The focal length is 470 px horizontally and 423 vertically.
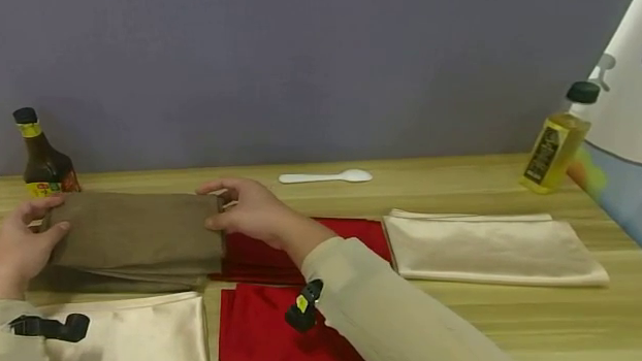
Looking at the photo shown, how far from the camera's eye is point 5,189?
748 millimetres

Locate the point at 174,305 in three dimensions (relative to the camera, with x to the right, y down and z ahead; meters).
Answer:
(-0.188, 0.180, 0.595)

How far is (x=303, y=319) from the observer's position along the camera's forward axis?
0.539 meters

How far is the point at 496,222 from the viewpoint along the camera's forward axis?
2.485 ft

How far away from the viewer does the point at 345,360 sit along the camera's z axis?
0.570m

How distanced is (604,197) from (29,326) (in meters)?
0.812

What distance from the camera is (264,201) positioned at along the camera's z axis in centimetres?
58.1

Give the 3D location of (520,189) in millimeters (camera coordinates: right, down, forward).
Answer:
(306, 12, 841)

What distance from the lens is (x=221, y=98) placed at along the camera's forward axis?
32.66 inches

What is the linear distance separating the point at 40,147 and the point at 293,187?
0.414 m

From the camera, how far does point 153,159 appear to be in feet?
2.756

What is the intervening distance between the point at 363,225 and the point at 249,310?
0.219 metres

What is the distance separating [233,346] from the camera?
57.1cm

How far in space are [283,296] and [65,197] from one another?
33.8 centimetres

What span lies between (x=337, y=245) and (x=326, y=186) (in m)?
0.281

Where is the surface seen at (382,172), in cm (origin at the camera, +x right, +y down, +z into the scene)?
(10.1, -1.6, 85.7)

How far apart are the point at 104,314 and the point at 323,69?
22.83 inches

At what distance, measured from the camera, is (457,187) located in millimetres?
834
